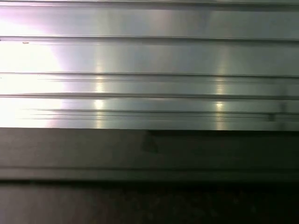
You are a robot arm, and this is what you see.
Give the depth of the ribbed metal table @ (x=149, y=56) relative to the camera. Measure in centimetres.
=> 20.7cm
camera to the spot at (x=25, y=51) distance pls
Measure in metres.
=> 0.207m
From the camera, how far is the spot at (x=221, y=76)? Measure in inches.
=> 8.6in
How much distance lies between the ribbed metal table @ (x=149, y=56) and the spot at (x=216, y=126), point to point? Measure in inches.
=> 4.2in
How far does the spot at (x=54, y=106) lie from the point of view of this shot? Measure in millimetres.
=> 231mm
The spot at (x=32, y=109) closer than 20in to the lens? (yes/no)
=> yes
